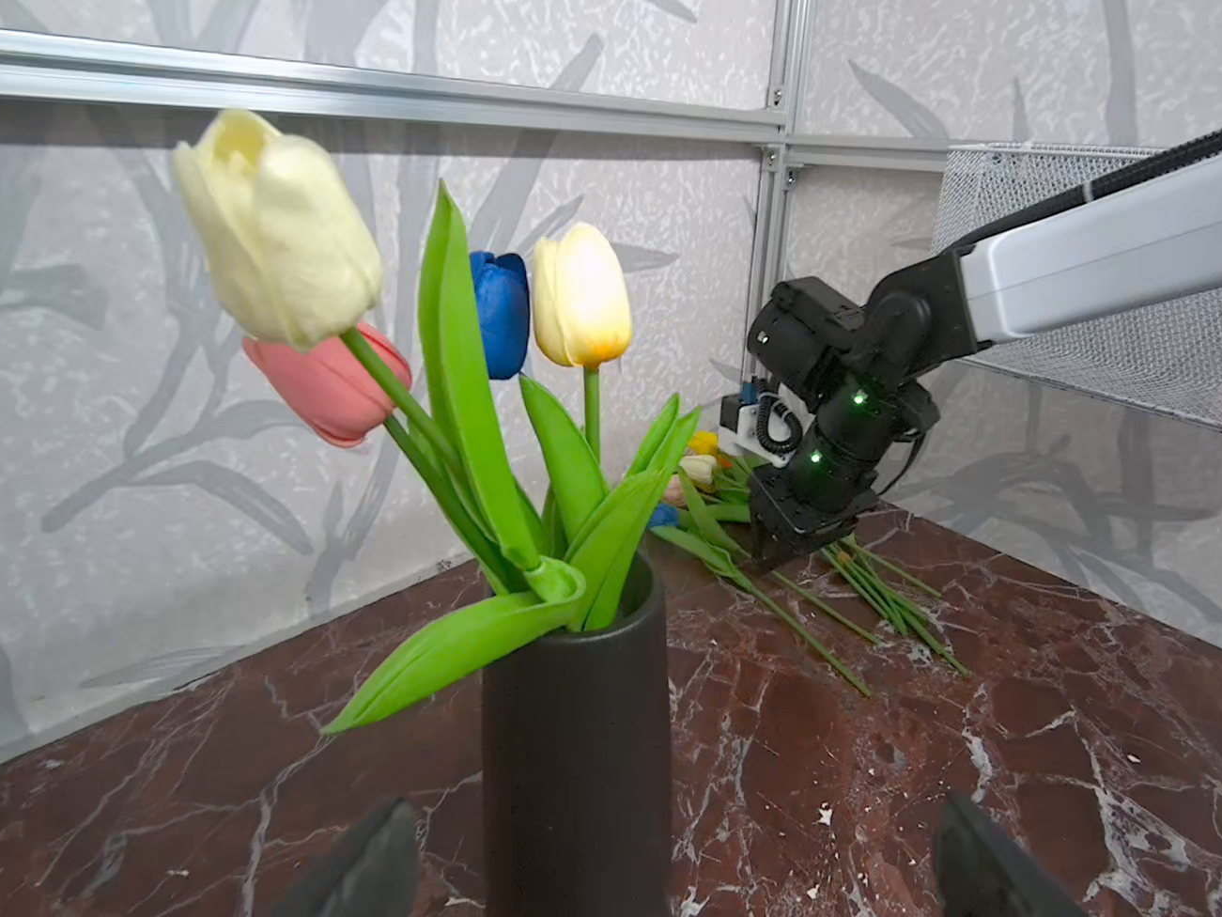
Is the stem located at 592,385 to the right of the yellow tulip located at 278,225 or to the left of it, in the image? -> right
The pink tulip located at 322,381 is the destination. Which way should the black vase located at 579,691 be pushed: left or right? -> left
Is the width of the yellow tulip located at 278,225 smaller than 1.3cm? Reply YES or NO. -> NO
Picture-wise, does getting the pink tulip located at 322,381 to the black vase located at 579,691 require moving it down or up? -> down
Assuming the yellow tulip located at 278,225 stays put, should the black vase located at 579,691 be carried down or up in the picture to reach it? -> up
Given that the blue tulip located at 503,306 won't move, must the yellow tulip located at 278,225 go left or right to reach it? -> right
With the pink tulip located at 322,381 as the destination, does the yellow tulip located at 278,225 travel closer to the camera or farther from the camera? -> farther
